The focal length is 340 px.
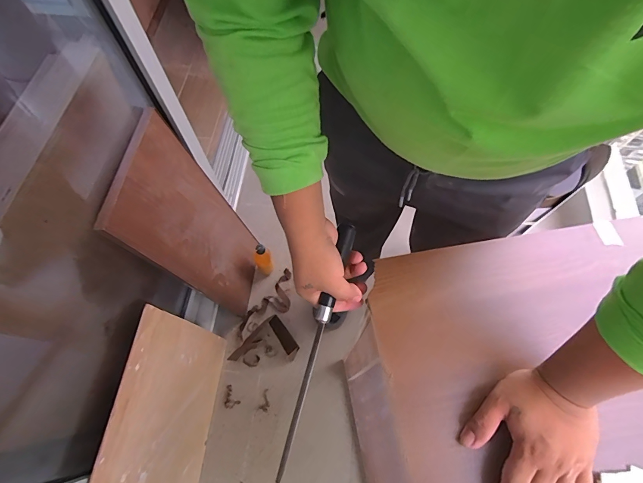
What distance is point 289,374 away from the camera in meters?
1.03

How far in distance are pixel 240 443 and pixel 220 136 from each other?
100.7 cm

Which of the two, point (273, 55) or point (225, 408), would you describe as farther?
point (225, 408)

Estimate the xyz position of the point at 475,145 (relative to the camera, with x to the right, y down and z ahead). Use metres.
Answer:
(0.120, -0.074, 0.265)

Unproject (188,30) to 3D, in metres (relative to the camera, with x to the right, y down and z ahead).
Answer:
(-0.572, -0.904, 1.462)

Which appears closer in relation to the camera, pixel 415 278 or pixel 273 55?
pixel 273 55

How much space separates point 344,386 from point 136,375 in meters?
0.59

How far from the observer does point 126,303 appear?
1.09m

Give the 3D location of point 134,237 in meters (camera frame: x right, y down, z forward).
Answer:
(-0.339, -0.007, 0.618)

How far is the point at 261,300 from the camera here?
1115 millimetres

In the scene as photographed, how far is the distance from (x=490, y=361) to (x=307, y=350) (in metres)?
0.73

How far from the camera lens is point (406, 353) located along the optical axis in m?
0.40

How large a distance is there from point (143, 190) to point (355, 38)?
0.51 metres

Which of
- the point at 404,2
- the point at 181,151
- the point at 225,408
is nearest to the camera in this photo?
the point at 404,2

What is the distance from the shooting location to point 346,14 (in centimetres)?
27.4

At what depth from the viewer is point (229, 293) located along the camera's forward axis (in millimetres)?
989

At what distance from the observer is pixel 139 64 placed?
0.60 metres

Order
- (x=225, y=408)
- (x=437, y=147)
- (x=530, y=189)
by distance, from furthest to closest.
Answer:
(x=225, y=408)
(x=530, y=189)
(x=437, y=147)

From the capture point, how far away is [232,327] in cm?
107.7

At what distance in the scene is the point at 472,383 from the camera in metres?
0.39

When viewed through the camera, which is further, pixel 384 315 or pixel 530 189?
pixel 530 189

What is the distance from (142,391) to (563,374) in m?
0.71

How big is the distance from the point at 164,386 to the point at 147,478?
17.8 cm
